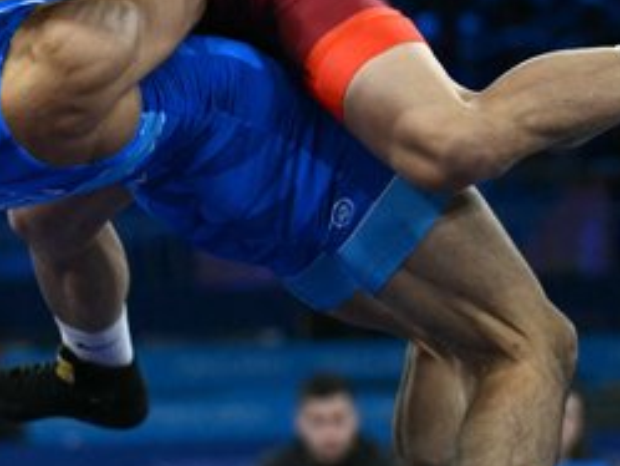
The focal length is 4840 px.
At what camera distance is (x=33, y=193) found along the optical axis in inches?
285

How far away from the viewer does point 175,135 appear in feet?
24.1

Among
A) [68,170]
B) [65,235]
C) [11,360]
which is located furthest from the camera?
[11,360]

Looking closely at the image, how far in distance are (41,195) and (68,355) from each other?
1.96 metres

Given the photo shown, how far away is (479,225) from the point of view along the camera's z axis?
24.9ft

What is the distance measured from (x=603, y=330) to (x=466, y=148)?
1288 centimetres

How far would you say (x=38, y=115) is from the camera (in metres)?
6.74

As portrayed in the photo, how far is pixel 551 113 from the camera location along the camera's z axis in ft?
24.3

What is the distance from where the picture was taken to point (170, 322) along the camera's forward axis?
2085cm

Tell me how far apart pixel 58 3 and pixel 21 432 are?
9.24 metres

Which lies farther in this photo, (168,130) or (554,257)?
(554,257)

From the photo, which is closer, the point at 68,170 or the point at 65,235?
the point at 68,170

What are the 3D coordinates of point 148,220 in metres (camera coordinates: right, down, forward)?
(-0.75, -0.06, 22.44)

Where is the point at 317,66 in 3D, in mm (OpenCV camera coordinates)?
(12, -258, 7495)

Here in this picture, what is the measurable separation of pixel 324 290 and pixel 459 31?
17.4m

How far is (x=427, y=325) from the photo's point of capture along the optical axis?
764 centimetres

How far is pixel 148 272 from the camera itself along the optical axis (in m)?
22.0

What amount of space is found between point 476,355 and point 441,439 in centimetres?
68

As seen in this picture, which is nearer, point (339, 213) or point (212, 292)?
point (339, 213)

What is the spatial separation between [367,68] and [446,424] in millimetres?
1085

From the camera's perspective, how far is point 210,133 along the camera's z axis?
24.4ft

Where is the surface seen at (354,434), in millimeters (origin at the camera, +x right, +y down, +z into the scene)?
(129, 583, 14017)

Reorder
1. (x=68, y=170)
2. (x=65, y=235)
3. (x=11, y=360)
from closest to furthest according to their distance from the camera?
1. (x=68, y=170)
2. (x=65, y=235)
3. (x=11, y=360)
